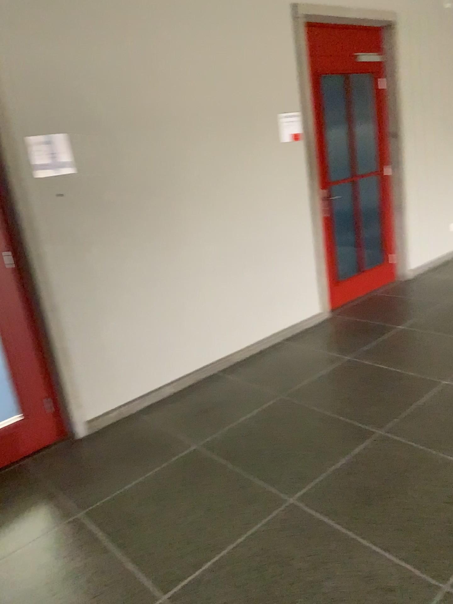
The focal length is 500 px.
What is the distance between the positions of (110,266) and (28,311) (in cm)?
54

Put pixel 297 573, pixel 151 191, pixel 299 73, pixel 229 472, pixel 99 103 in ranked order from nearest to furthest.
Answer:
pixel 297 573, pixel 229 472, pixel 99 103, pixel 151 191, pixel 299 73

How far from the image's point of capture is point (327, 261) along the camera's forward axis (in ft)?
14.1

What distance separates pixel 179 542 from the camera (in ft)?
6.63

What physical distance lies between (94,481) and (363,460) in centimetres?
132

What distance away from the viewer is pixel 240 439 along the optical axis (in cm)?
269

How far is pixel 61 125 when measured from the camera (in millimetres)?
2732

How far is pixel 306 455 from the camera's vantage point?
245cm

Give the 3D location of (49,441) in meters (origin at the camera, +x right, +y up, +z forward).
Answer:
(-1.02, -0.84, 2.90)

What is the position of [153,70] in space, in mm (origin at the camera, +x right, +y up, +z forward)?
(-440, 1371, 3062)

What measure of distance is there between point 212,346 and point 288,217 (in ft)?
4.04

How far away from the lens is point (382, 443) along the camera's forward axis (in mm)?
2457

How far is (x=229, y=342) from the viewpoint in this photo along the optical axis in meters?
3.73

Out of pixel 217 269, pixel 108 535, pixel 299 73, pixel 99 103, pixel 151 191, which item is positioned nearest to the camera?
pixel 108 535

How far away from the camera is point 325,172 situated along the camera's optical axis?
4.24 meters

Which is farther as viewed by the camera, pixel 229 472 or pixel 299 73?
pixel 299 73

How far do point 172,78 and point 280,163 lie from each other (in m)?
1.12

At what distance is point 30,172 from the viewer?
2.65m

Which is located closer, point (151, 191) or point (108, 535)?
point (108, 535)

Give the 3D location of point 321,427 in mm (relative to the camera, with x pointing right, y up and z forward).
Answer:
(510, -704, 2682)

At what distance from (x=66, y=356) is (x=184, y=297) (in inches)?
35.1

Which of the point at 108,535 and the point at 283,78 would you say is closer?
the point at 108,535

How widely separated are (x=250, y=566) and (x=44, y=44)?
104 inches
